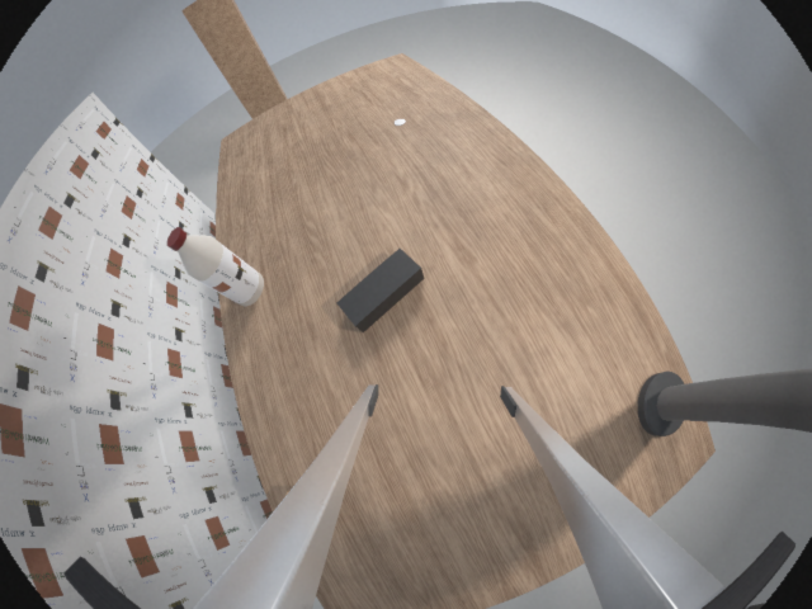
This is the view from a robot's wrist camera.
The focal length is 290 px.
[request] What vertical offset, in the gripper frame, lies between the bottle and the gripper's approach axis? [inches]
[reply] 2.2 in up
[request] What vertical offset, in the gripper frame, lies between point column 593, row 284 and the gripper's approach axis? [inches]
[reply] 1.2 in up
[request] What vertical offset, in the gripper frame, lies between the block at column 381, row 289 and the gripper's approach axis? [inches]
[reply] 0.7 in up
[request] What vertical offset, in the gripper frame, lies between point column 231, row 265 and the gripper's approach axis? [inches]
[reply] 2.2 in up
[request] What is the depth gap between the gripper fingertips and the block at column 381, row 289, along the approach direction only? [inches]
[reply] 10.3 in
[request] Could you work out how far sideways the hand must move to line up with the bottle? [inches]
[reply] 11.4 in to the left
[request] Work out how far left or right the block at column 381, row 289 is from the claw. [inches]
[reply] 2.3 in to the left
